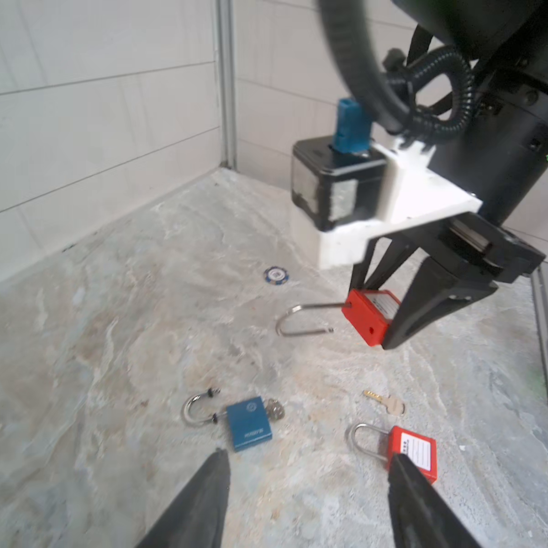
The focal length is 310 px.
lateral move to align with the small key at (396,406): Right by 11.1 centimeters.
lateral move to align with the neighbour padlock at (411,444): Right by 11.2 centimeters.
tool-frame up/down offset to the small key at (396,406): Down by 19.2 centimeters.
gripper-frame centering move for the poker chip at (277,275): Left by 4.2 centimeters, down by 11.7 centimeters.
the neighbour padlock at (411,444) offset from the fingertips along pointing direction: 15.5 centimeters.
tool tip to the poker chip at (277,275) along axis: 40.1 centimeters.
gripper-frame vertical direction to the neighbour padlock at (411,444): Down.
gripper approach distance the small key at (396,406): 20.7 centimeters.
